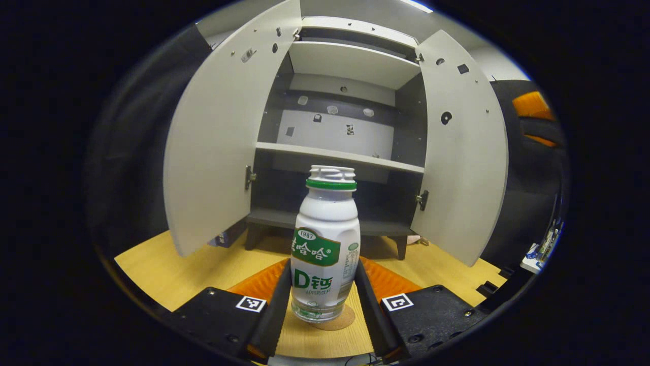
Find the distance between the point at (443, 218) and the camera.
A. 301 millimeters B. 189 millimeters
A. 301 millimeters
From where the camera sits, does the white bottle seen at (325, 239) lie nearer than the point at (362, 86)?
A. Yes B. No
A. Yes
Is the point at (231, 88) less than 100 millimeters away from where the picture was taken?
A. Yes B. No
B. No
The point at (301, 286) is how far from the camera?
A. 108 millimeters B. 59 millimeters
A. 108 millimeters
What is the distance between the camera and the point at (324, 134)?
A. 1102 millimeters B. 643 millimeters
B. 643 millimeters
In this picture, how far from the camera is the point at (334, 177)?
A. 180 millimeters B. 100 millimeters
B. 100 millimeters
